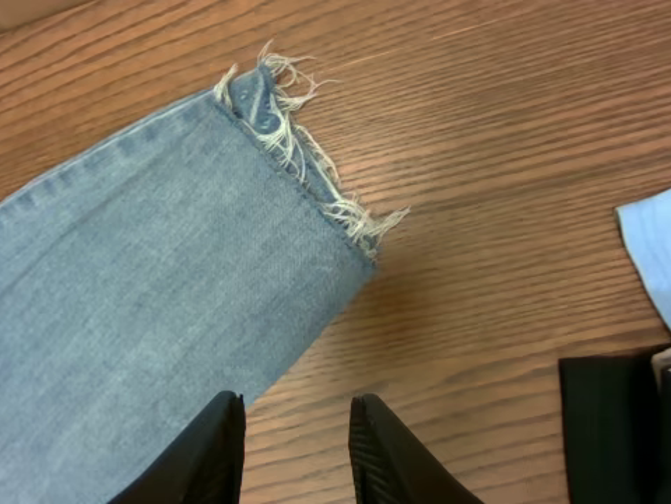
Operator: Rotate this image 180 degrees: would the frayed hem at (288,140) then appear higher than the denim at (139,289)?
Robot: No
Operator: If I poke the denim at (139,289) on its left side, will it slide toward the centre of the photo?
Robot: Yes
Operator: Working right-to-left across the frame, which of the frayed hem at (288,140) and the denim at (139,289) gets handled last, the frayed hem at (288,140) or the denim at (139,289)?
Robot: The denim
